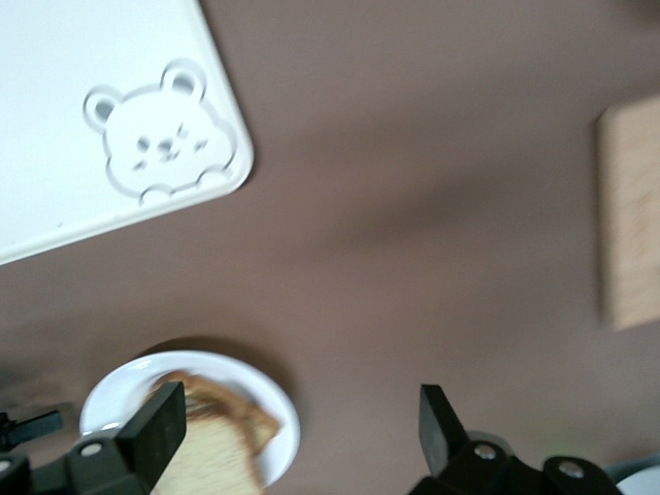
Up or down, in the image from the gripper's camera, to point the fingers at the wooden board near (x=629, y=126)?
Answer: up
Up or down, in the image from the gripper's camera, to point the fingers at the plate near (x=113, y=401)?
Answer: down
If the end effector travels 10 centimetres straight along where it's pointed, does it stop short of the plate near (x=113, y=401)? (Y/N)
Answer: Y
Tell me whether the plate near (x=113, y=401) is left or right of the end effector.
Answer: left
How far does the arm still need to advance before the fingertips are even with the wooden board near (x=629, y=126)? A rough figure will do.
Answer: around 21 centimetres
The gripper must shift which way to line up with the wooden board near (x=629, y=126), left or right?
Answer: right
